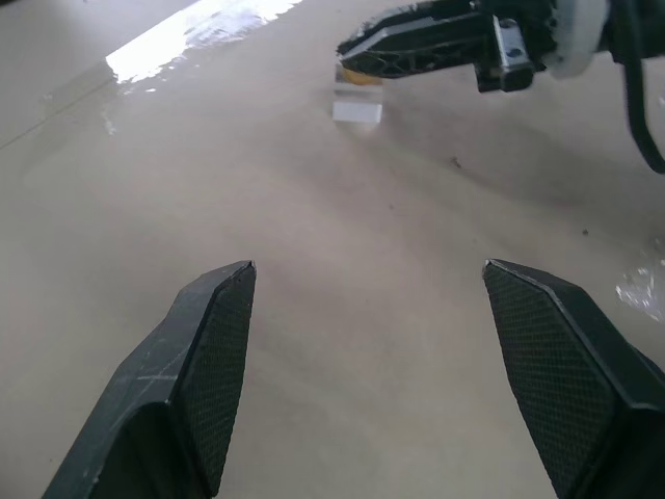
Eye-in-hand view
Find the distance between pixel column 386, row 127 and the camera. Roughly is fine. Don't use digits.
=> twenty-four centimetres
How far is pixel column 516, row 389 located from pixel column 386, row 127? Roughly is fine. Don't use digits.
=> eighteen centimetres
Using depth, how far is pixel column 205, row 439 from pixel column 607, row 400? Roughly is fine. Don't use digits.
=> six centimetres
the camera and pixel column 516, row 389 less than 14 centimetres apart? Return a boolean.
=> true
